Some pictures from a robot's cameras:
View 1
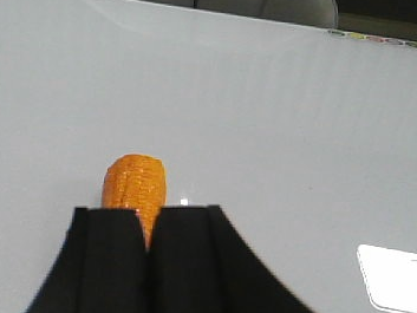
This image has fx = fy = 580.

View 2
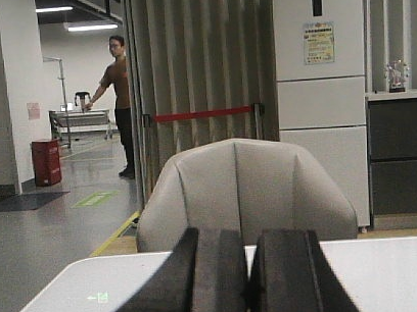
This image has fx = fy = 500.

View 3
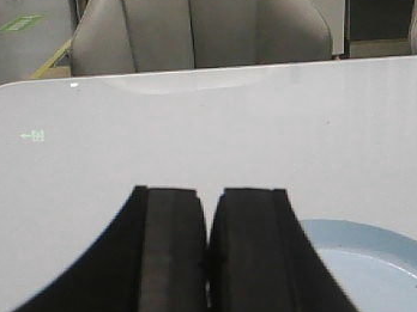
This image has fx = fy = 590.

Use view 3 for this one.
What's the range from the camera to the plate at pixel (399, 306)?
approximately 15.6 inches

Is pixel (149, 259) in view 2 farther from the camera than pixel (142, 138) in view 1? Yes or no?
yes

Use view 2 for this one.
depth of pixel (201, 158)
approximately 48.1 inches

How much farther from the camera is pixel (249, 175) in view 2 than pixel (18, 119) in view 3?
16.8 inches

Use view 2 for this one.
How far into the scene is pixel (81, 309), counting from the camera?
approximately 29.0 inches

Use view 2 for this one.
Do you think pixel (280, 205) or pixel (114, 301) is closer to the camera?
pixel (114, 301)

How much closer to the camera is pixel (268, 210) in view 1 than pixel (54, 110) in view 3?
13.7 inches

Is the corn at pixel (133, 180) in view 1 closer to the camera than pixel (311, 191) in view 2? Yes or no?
yes

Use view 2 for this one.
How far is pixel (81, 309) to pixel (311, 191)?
approximately 23.5 inches

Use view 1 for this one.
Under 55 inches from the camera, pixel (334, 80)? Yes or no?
yes

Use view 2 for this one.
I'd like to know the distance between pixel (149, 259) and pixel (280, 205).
approximately 15.1 inches

